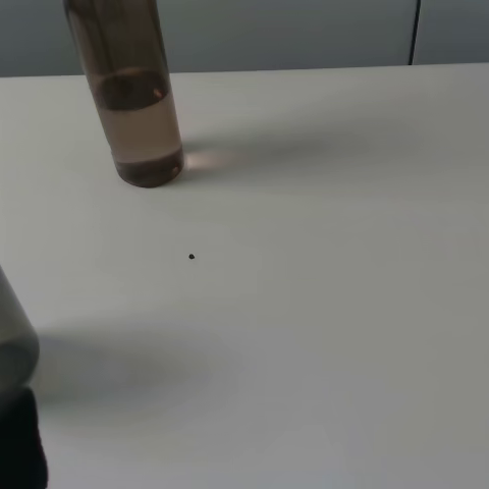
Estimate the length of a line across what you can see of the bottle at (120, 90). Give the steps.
Actual span ≈ 6.2 cm
Edges: (93, 96), (169, 82)
Apparent span = √((169 - 93)² + (96 - 82)²) = 77 px
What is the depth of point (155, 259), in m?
0.495
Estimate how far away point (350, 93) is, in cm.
65.9
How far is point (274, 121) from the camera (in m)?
0.628
